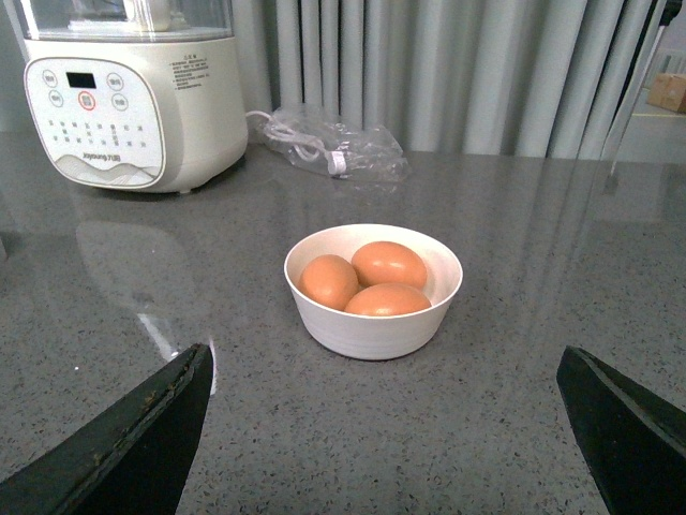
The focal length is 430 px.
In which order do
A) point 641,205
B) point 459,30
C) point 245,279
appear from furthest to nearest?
1. point 459,30
2. point 641,205
3. point 245,279

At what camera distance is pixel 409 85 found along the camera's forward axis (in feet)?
2.164

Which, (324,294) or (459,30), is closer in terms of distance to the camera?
(324,294)

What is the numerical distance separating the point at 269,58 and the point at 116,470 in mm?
690

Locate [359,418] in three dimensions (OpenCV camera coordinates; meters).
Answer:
(0.009, 0.085, 0.232)

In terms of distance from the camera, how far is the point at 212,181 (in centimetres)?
54.4

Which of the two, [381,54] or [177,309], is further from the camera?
[381,54]

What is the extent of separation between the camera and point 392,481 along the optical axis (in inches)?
7.94

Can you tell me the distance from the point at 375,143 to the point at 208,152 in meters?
0.215

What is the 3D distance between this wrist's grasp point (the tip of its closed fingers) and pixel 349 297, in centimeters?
17.7

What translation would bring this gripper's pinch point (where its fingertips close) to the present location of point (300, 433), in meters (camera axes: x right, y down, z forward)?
(-0.031, 0.067, 0.123)

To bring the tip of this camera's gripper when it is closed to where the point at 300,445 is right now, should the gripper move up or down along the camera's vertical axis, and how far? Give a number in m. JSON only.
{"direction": "down", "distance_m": 0.071}

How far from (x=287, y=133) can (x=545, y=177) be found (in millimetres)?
371

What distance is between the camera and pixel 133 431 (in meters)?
0.070

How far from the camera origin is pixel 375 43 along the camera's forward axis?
0.606 meters

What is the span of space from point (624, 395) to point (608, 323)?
0.875ft

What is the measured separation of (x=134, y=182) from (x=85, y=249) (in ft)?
0.335

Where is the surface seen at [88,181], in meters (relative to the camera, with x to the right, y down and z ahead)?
(-0.283, -0.090, 0.469)

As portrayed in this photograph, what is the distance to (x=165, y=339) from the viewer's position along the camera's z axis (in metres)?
0.285

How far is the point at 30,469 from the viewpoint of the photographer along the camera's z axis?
62 mm

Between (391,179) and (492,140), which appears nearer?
(391,179)

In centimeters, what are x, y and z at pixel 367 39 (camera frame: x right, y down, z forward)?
(3.4, -32.2, 61.0)

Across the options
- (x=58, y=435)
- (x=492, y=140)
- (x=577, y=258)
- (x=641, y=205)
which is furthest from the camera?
(x=492, y=140)

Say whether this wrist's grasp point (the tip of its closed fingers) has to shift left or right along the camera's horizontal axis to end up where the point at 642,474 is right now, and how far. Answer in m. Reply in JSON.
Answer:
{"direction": "right", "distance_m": 0.046}

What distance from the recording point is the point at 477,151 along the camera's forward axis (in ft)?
2.242

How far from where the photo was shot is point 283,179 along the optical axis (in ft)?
1.825

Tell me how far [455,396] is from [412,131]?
0.530 meters
